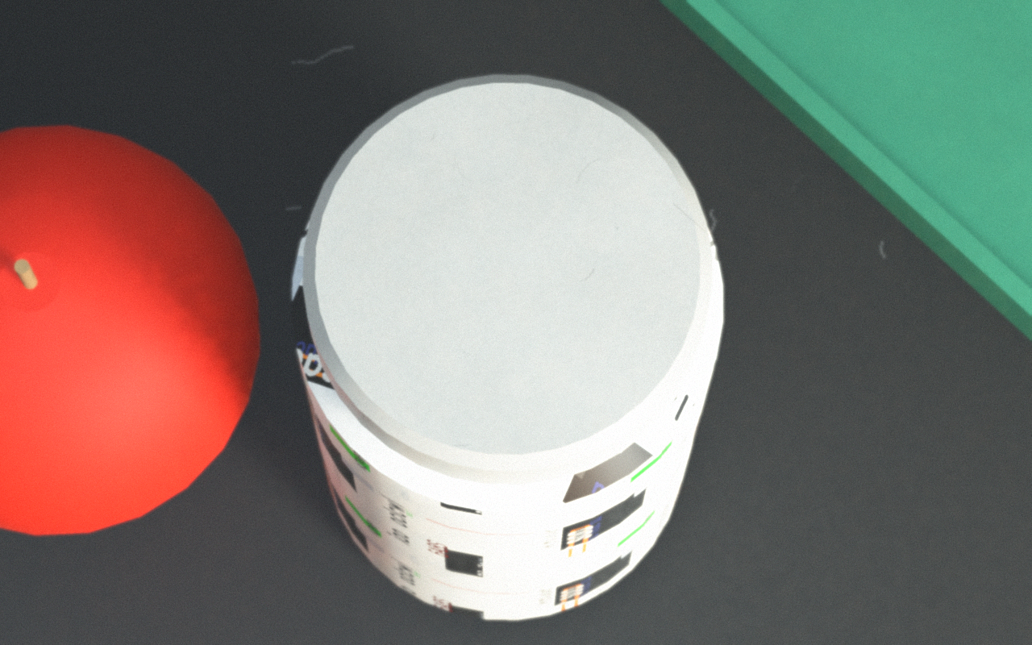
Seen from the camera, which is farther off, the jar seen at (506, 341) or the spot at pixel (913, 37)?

spot at pixel (913, 37)

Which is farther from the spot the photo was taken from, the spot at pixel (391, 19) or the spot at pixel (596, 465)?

spot at pixel (391, 19)

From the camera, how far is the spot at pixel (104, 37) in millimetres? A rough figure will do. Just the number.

651

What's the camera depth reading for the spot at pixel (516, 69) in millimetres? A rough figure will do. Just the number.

650

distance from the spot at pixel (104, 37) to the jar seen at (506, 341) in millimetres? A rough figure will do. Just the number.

179

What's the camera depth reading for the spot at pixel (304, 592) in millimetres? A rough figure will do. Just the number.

625

